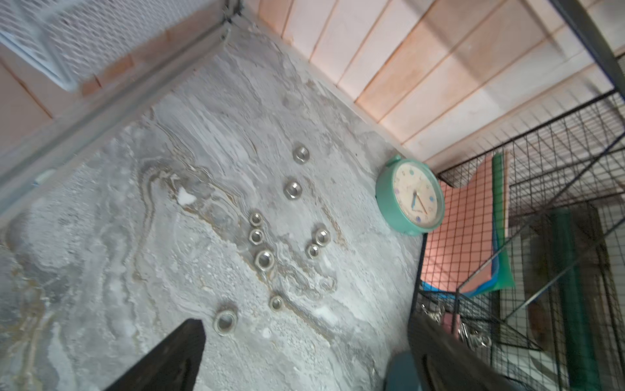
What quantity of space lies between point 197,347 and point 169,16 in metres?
0.212

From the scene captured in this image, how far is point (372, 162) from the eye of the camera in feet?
1.314

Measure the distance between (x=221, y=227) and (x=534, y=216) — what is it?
553mm

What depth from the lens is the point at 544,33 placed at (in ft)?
0.887

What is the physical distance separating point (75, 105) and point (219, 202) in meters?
0.183

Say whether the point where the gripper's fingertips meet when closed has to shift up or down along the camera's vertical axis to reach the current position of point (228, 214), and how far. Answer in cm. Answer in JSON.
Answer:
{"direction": "up", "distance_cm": 3.4}

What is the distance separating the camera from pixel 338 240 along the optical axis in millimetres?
326

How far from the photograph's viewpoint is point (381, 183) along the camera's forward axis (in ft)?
1.230

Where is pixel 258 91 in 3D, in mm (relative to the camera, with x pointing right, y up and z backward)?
(-76, 161, -348)

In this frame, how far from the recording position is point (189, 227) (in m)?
0.254

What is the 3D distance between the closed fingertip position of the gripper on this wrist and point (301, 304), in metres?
0.198

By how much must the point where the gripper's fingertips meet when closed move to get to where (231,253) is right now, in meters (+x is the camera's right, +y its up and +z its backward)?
(-0.090, -0.010, -0.168)

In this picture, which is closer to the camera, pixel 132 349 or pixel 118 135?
pixel 132 349

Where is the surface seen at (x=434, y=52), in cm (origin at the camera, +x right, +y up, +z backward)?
(19.3, 20.8, -33.0)

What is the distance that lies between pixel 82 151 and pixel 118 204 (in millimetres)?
67

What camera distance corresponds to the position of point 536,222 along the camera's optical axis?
42.5 centimetres

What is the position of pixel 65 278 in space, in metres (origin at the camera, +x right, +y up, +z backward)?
(-0.223, -0.068, -0.201)

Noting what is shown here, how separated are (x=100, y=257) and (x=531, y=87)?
572 millimetres

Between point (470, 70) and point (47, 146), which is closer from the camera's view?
point (47, 146)

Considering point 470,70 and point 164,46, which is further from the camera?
point 470,70

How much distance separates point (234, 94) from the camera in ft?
1.078

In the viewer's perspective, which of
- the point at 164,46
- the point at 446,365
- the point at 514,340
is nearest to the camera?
the point at 446,365

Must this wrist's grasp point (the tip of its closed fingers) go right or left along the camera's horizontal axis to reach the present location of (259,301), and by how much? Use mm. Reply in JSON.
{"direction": "left", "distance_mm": 57}

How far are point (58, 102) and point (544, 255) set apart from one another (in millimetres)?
726

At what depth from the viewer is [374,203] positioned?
14.72 inches

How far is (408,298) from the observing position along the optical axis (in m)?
0.346

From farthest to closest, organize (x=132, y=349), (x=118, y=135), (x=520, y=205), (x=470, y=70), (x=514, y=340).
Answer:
(x=520, y=205)
(x=514, y=340)
(x=470, y=70)
(x=118, y=135)
(x=132, y=349)
